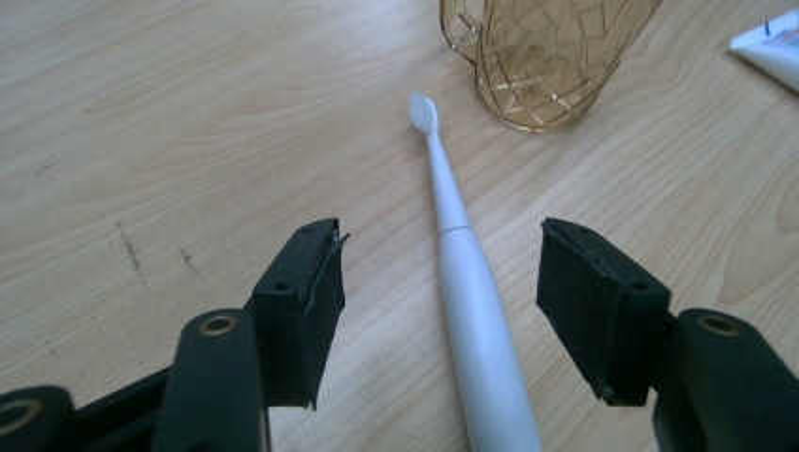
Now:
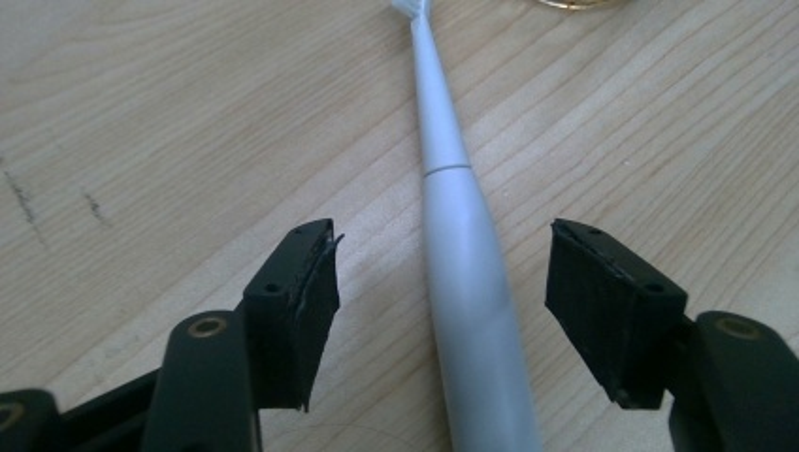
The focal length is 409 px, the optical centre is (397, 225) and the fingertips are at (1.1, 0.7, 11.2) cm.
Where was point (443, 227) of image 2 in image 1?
[455, 268]
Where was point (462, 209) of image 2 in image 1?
[469, 256]
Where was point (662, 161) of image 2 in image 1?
[607, 230]
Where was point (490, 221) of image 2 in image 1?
[489, 268]
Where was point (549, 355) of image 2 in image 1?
[539, 371]
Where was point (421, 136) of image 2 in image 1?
[436, 209]
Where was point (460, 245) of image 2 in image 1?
[468, 283]
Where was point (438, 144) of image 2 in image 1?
[449, 212]
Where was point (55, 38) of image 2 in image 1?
[171, 143]
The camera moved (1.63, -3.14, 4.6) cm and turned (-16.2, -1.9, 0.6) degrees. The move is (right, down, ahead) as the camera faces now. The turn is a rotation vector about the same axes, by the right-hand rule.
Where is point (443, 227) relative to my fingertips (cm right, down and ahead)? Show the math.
In image 1: (455, 268)
Lens distortion: small
Corrected for the turn = (455, 268) rotated by (16.2, 1.9, -0.6) degrees = (470, 151)
Shift in y = 151 - 227 = -76 px
Pixels from centre = 151 - 225 = -74 px
Depth = (focal length * move down - pixels from centre * move ahead) / shift = (409 * (-3.14) - (-74) * 4.6) / (-76) = (-1284.26 - (-340.4)) / (-76) = -943.86 / (-76) = 12.4 cm
Right of the camera = (x - centre x) * depth / focal length = (443 - 397) * 12.4 / 409 = 1.4 cm
Down from the camera = (y - centre y) * depth / focal length = (227 - 225) * 12.4 / 409 = 0.1 cm
From the fingertips = (right, down, depth) - fingertips = (1.4, 0.1, 12.4) - (1.1, 0.7, 11.2) = (0.3, -0.6, 1.2) cm
Between the fingers? maybe
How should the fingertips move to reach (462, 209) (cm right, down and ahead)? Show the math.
In image 1: (469, 256)
Lens distortion: small
Corrected for the turn = (469, 256) rotated by (16.2, 1.9, -0.6) degrees = (484, 138)
Shift in y = 138 - 209 = -71 px
Pixels from centre = 138 - 225 = -87 px
Depth = (focal length * move down - pixels from centre * move ahead) / shift = (409 * (-3.14) - (-87) * 4.6) / (-71) = (-1284.26 - (-400.2)) / (-71) = -884.06 / (-71) = 12.5 cm
Right of the camera = (x - centre x) * depth / focal length = (462 - 397) * 12.5 / 409 = 2.0 cm
Down from the camera = (y - centre y) * depth / focal length = (209 - 225) * 12.5 / 409 = -0.5 cm
From the fingertips = (right, down, depth) - fingertips = (2.0, -0.5, 12.5) - (1.1, 0.7, 11.2) = (0.9, -1.2, 1.3) cm
Between the fingers? maybe
